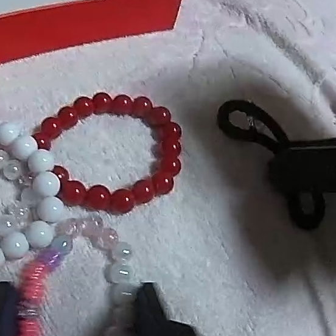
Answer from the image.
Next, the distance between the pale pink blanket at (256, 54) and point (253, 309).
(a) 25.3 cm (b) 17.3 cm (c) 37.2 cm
(b) 17.3 cm
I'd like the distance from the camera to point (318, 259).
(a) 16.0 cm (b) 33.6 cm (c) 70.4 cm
(a) 16.0 cm
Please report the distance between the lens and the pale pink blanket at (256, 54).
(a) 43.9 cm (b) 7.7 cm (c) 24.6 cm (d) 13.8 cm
(c) 24.6 cm
